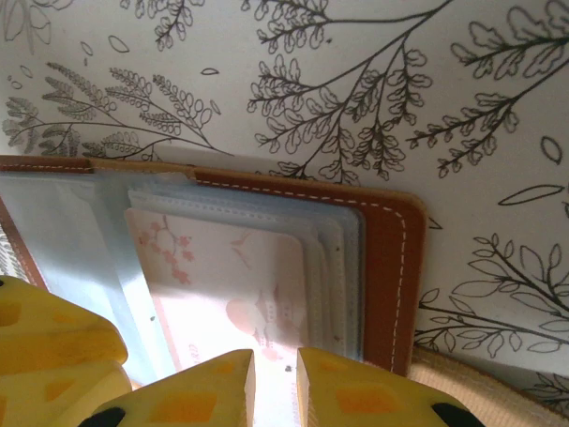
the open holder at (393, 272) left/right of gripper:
Right
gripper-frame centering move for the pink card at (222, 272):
Left by 1.4 cm, up by 2.0 cm
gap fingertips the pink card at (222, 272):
2.7 cm
